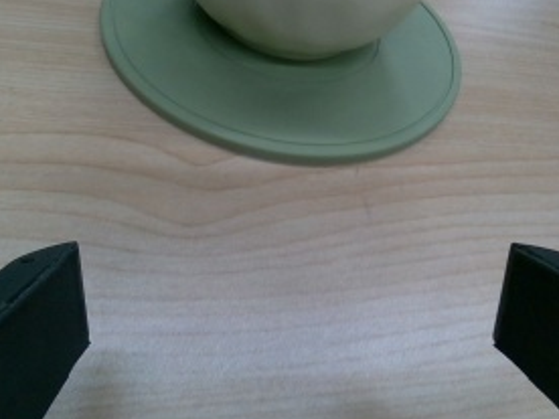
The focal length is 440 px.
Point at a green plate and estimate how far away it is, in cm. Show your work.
Position in the image: (335, 110)
Edges: (119, 71), (456, 89)
Apparent size = √((456 − 119)² + (89 − 71)²) = 337 px
Physical size ≈ 13.8 cm
Depth = focal length × physical size ÷ apparent size = 440 × 13.8 ÷ 337 = 18.0 cm
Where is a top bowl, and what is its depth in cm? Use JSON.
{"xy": [302, 27], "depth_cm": 15.4}
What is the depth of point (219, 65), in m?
0.17
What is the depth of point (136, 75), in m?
0.16
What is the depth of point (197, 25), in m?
0.18
